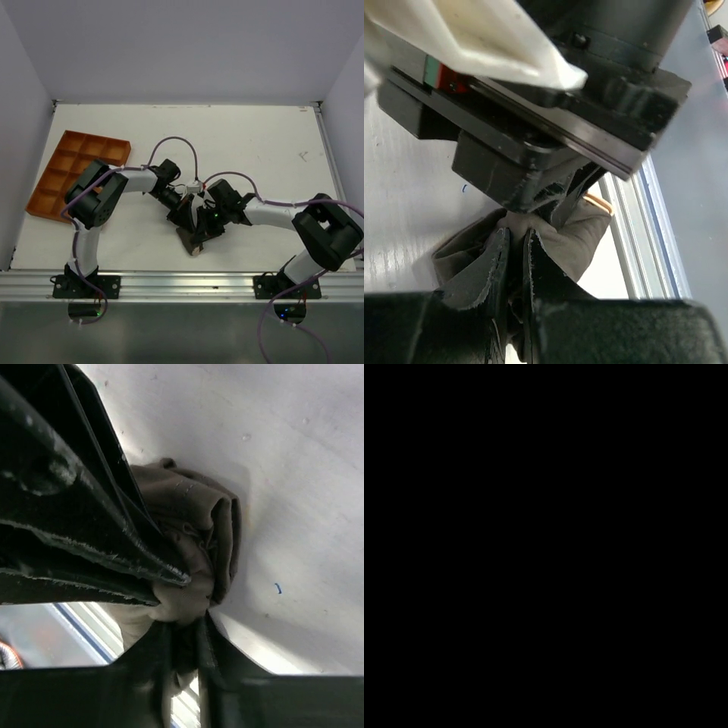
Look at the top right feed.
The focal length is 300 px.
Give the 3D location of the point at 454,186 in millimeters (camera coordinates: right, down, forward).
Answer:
(-51, 3, 162)

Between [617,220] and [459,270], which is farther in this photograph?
[617,220]

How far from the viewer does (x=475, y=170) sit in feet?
0.274

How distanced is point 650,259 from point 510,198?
0.228m

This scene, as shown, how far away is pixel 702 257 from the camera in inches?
13.49

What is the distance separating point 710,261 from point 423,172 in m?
0.346

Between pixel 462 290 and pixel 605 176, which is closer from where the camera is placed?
pixel 462 290

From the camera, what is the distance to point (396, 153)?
145 mm

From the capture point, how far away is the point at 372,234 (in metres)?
0.129

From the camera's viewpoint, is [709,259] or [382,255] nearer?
[382,255]

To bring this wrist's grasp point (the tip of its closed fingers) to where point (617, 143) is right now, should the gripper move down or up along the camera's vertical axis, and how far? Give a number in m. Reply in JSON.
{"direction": "up", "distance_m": 0.034}

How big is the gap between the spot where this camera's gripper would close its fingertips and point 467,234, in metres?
0.029

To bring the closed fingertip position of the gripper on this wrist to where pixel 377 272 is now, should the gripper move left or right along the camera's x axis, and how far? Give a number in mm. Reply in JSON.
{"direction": "left", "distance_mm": 61}

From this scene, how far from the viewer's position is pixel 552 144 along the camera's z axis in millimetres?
70

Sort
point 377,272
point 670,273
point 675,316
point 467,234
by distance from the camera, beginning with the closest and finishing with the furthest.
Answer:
point 675,316 < point 377,272 < point 467,234 < point 670,273

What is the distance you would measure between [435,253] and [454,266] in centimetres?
1.2

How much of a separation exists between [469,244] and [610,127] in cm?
11.5

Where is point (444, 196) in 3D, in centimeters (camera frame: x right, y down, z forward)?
(-5.4, 0.8, 15.7)

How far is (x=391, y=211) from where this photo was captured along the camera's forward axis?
13.7 centimetres

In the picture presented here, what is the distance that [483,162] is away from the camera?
0.081 meters

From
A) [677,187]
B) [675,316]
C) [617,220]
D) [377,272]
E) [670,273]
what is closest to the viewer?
[675,316]

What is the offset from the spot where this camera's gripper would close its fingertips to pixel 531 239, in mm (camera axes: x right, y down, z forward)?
(7, -2, -24)

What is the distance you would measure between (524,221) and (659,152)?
0.775ft

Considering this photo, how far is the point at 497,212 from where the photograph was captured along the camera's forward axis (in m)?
0.168

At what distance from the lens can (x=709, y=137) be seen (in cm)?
47.6

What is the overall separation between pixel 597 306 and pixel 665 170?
330 mm

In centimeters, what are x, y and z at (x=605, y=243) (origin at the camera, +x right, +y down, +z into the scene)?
(4.8, 4.9, 24.0)
